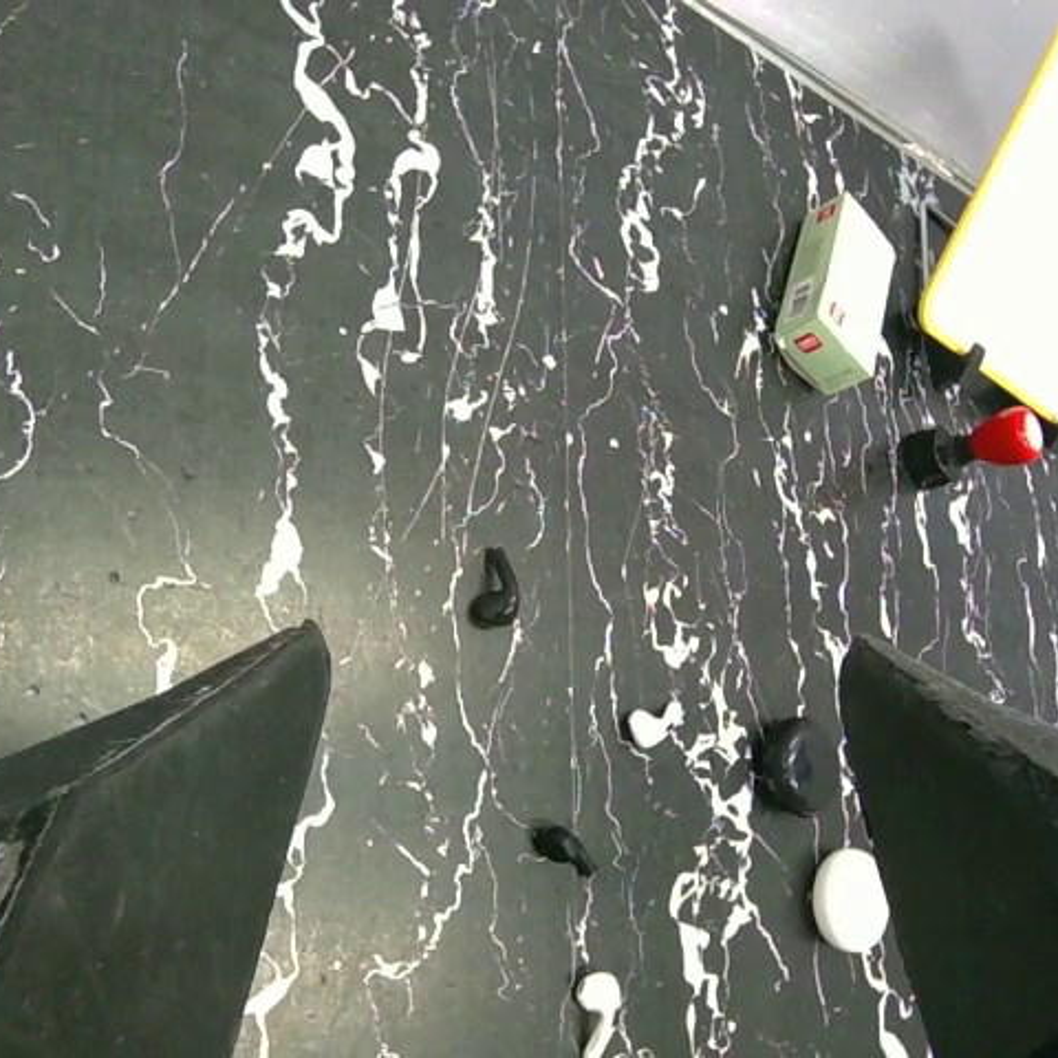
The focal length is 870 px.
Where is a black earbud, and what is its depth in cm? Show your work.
Location: (499, 605)
Endpoints: (494, 547), (494, 627)
Size in the image = 627 − 547 = 80 px
True size ≈ 3.2 cm
Depth = focal length × true size / size in the image = 870 × 3.2 / 80 = 34.8 cm
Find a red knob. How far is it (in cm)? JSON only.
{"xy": [1008, 439], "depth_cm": 53.0}
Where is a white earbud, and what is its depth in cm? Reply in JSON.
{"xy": [600, 997], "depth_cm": 33.8}
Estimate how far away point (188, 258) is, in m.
0.296
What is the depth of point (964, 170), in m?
0.709
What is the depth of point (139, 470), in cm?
27.5
